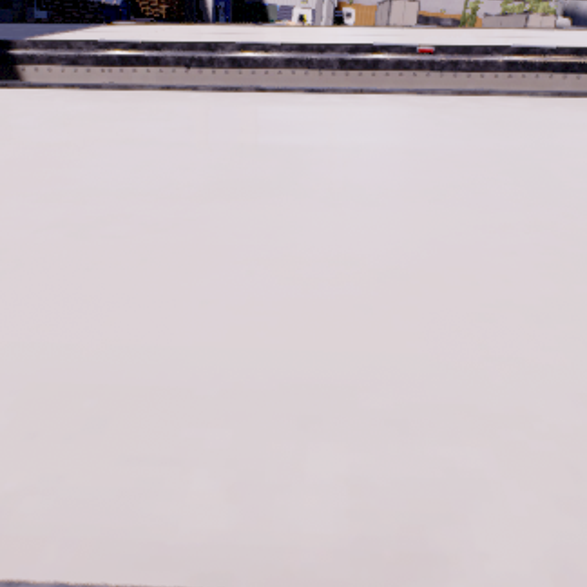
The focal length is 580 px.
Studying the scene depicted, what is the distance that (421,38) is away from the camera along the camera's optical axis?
558 cm

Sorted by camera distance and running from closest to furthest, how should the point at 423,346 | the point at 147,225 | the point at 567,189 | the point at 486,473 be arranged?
1. the point at 486,473
2. the point at 423,346
3. the point at 147,225
4. the point at 567,189

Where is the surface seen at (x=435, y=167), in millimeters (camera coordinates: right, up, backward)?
(426, 383, -1684)

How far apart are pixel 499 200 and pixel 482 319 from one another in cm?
60

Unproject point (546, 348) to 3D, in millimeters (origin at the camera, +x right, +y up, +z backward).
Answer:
(379, -77, -877)

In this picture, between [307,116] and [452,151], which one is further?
[307,116]

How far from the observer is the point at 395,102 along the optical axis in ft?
8.51

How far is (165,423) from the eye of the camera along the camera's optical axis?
2.46 ft

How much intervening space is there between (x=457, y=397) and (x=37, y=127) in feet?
6.38

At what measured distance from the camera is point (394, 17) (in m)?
47.6

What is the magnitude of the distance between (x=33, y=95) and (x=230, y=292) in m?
2.27

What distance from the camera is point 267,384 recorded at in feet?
2.66

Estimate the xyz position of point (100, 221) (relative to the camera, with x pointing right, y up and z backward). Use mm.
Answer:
(-437, 170, -1320)

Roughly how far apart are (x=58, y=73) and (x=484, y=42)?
4.02 m

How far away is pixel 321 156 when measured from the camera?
1787mm

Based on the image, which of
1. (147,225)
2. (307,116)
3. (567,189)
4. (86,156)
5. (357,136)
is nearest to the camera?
(147,225)

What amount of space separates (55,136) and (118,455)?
163cm

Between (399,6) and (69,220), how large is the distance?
53.1m

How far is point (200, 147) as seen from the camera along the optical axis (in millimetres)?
1884

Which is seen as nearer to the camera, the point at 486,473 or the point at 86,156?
the point at 486,473

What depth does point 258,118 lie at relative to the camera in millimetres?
2278

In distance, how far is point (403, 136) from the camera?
202 cm

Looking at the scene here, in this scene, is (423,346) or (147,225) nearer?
(423,346)
